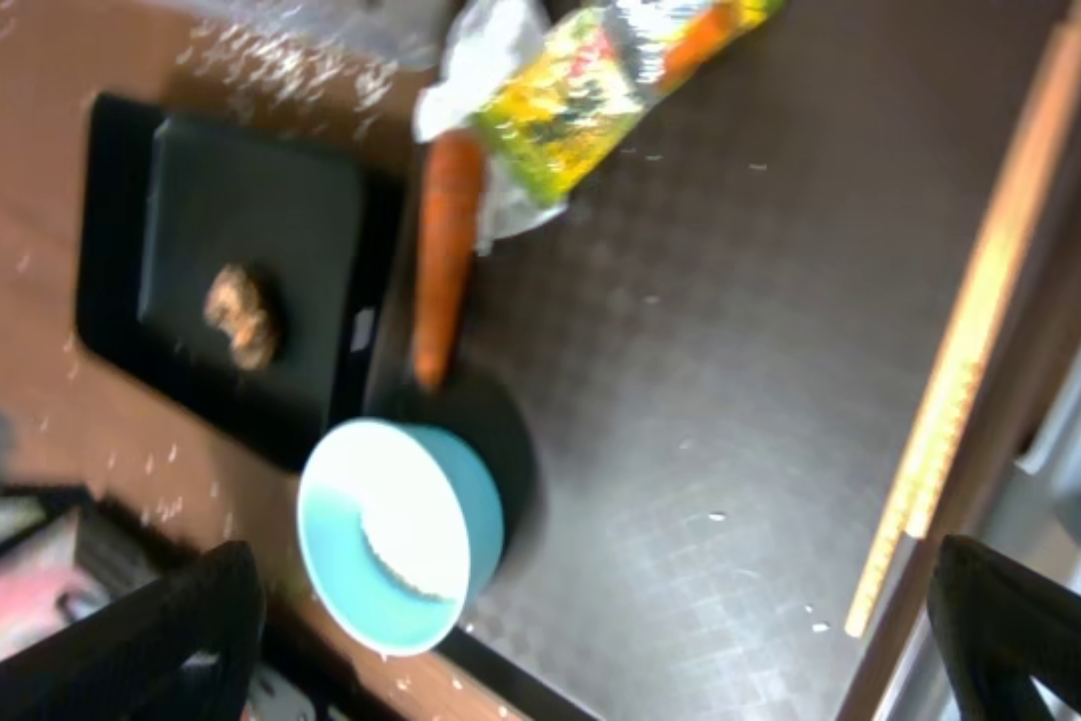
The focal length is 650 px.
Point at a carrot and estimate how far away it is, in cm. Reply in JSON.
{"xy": [457, 169], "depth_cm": 31.7}
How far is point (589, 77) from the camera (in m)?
0.290
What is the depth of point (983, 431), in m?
0.238
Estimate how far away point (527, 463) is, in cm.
34.0
